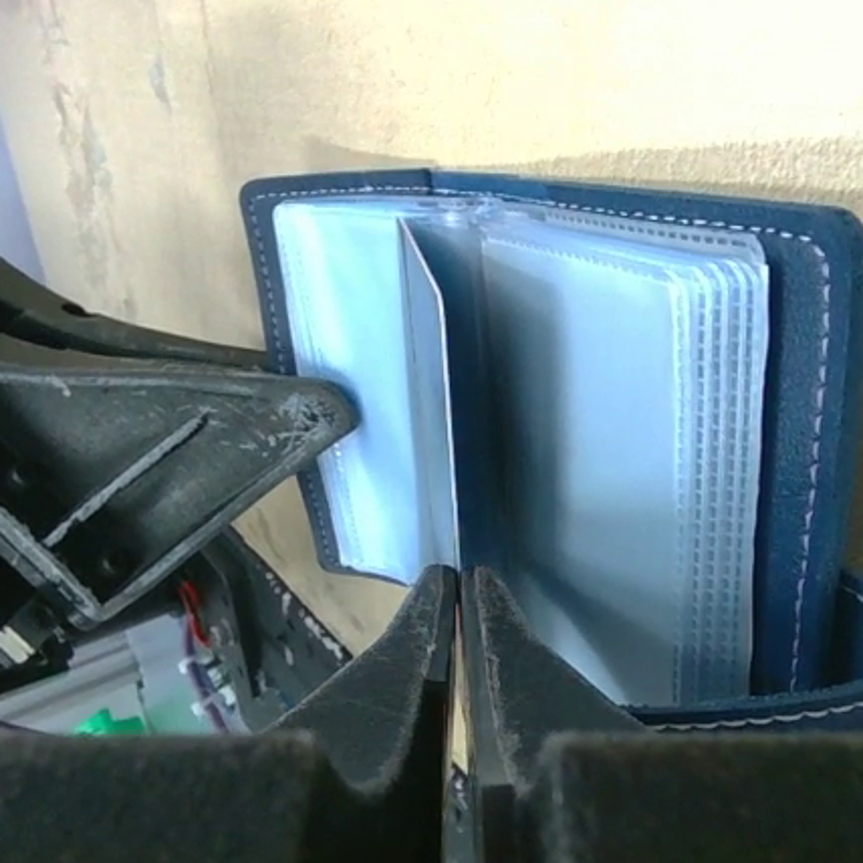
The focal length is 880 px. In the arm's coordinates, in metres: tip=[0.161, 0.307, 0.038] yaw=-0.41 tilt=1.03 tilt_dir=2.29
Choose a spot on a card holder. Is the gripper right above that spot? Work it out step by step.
Card holder: at (769, 648)
Going straight down, the gripper lands at: (533, 550)
Error right in the image ≈ 0.049 m
Error up in the image ≈ 0.012 m, after correcting for the viewing angle (in raw pixels, the point is below the landing spot)
Image right, in the arm's axes = (cos(yaw), sin(yaw)) = (cos(-0.41), sin(-0.41)) = (0.917, -0.399)
Image up, in the arm's axes = (-sin(yaw), cos(yaw)) = (0.399, 0.917)
Move = error right * image right + error up * image up = 0.049 * (0.917, -0.399) + 0.012 * (0.399, 0.917) = (0.050, -0.009) m
Target = tip + move = (0.161, 0.307) + (0.050, -0.009) = (0.211, 0.298) m
Distance to move = sqrt(0.050^2 + (-0.009)^2) = 0.051 m
Lined up (within 0.02 m)? 0.051 >= 0.02, so no
